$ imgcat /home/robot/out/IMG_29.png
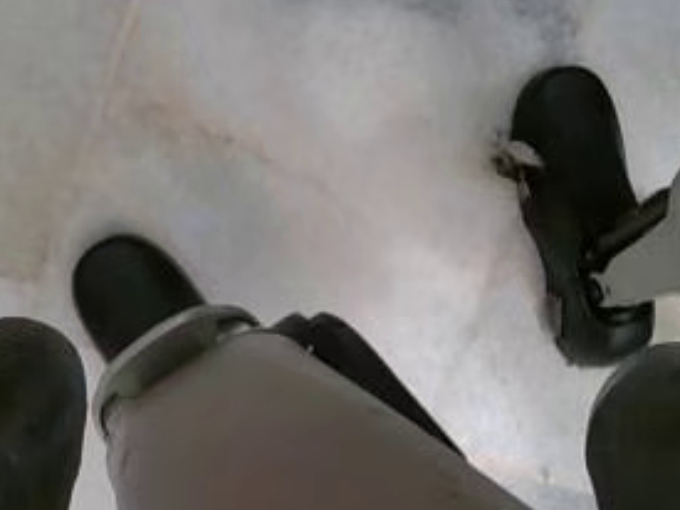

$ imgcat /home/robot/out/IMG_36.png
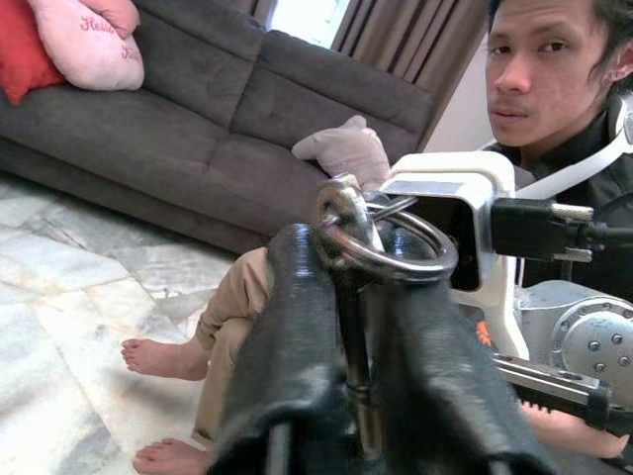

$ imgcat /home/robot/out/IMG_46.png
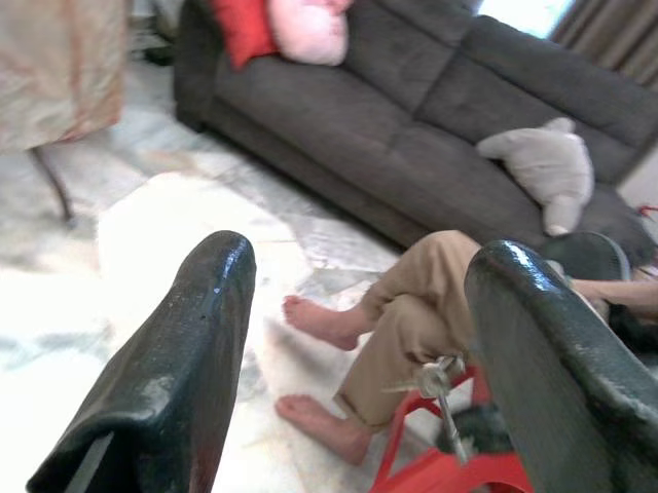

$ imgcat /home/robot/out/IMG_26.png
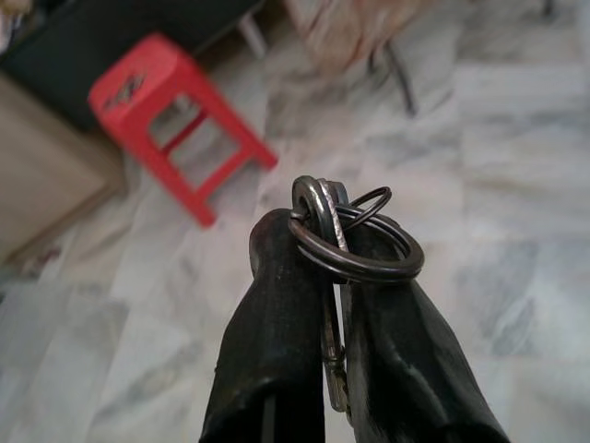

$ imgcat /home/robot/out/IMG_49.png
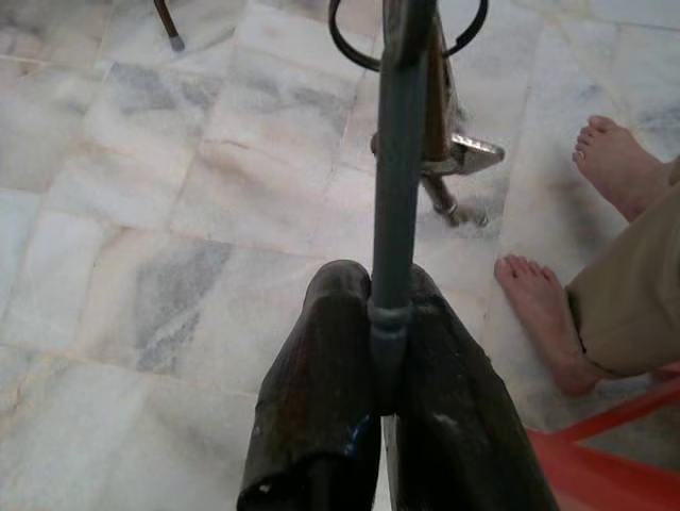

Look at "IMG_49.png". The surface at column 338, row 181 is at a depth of 81.0 cm.
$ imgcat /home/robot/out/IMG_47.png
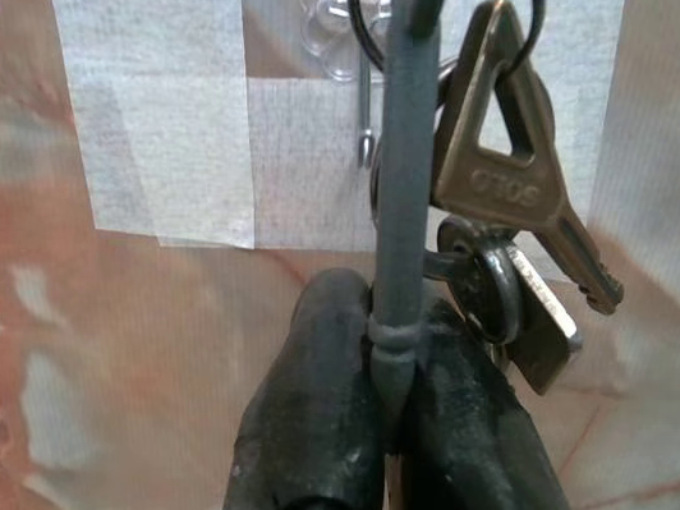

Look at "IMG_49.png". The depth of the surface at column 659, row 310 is 35.9 cm.
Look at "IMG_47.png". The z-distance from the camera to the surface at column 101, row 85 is 15.5 cm.
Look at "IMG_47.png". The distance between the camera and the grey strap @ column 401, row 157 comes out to 5.9 cm.
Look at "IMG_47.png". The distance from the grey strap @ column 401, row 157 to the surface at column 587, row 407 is 15.3 cm.
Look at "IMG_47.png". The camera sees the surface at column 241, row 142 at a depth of 15.7 cm.
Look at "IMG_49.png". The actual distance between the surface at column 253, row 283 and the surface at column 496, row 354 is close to 42.4 cm.
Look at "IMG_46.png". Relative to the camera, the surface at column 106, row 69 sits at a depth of 103.2 cm.
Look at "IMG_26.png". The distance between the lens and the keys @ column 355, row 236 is 7.9 cm.
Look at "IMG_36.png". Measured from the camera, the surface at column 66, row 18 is 130.4 cm away.
